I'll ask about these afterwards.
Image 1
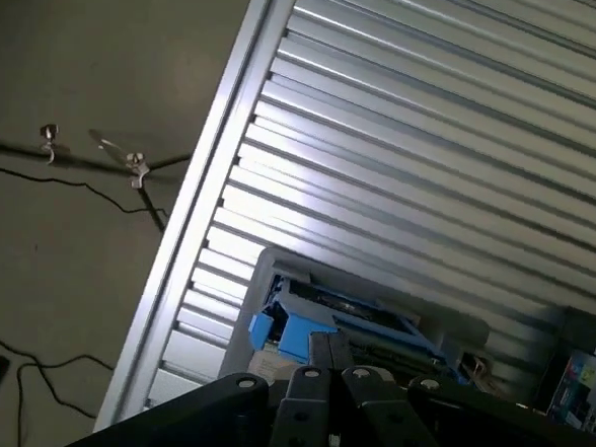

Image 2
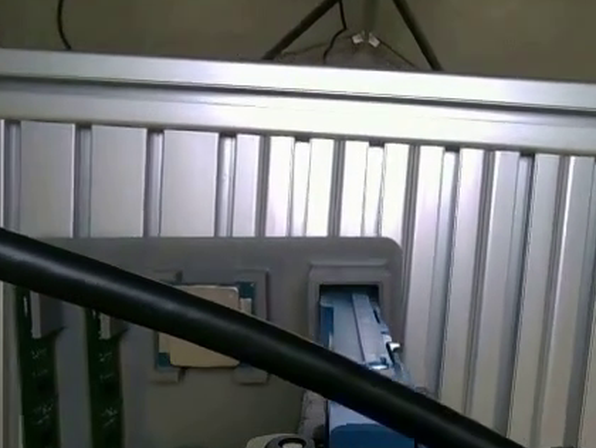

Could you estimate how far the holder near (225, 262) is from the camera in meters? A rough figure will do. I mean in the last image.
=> approximately 0.3 m
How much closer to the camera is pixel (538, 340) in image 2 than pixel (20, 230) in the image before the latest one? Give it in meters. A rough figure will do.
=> 1.0 m
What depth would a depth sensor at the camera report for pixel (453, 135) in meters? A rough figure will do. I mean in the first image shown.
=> approximately 0.4 m
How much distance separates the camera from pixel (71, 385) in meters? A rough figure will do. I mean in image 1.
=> approximately 1.3 m
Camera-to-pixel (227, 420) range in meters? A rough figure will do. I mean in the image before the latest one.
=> approximately 0.1 m
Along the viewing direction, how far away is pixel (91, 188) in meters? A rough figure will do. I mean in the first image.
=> approximately 1.3 m
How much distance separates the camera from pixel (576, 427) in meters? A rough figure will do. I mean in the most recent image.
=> approximately 0.3 m
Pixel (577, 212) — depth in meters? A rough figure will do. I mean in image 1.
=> approximately 0.4 m
